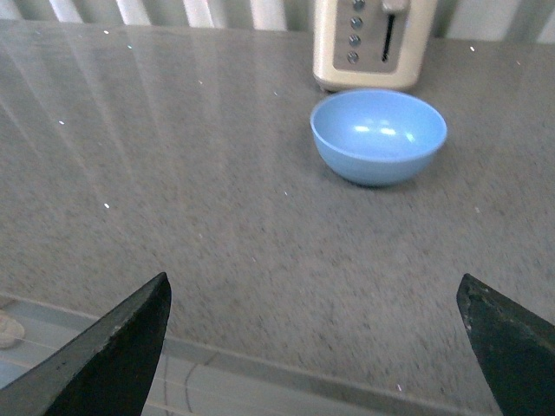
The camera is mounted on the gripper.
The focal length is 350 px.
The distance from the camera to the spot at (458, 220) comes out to 12.9 inches.
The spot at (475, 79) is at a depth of 21.2 inches.
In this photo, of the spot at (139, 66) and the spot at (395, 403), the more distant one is the spot at (139, 66).
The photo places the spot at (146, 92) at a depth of 22.3 inches.
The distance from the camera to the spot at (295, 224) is 13.2 inches.
